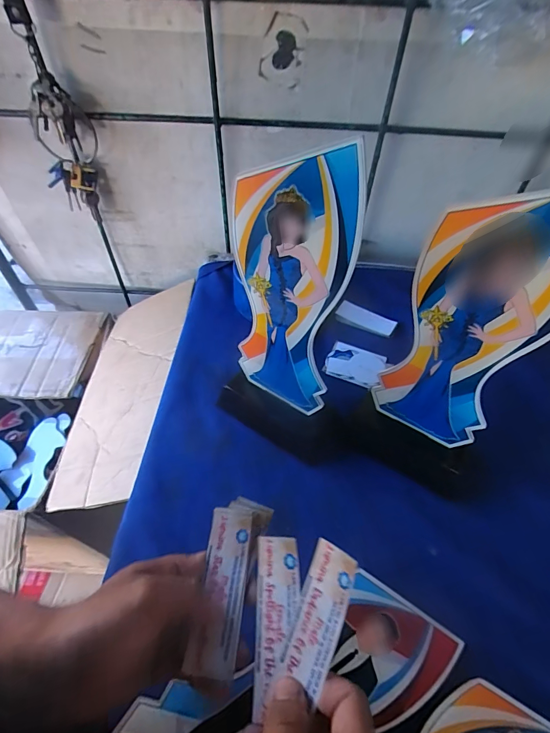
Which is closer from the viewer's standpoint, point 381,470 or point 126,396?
point 381,470

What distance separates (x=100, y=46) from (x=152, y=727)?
687mm

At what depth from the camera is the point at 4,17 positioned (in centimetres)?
43.2

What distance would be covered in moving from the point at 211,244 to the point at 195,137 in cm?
17.1

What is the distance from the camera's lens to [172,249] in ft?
2.249

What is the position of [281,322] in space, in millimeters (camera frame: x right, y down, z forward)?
(6, -38, 342)

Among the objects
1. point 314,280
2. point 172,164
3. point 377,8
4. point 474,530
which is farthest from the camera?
point 172,164

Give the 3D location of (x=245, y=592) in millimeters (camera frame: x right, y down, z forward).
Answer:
(-21, 161, 279)

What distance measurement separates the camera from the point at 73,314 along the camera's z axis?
0.719 metres

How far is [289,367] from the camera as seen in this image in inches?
14.97

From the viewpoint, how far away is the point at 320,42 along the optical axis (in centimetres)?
45.9

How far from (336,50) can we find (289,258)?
344 mm

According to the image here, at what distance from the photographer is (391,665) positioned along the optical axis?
311 millimetres

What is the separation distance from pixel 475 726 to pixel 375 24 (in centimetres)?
65.6

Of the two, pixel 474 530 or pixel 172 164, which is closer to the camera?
pixel 474 530

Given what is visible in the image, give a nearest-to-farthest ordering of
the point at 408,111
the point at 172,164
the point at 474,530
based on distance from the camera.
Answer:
the point at 474,530 → the point at 408,111 → the point at 172,164

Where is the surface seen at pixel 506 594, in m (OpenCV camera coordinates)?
(0.204, 0.201, 0.345)

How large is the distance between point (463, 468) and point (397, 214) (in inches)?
15.72

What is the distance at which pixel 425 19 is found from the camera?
1.380 ft

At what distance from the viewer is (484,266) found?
0.258 meters

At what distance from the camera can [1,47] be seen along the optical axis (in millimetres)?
467

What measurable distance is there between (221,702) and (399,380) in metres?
0.292

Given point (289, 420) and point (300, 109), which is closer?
point (289, 420)
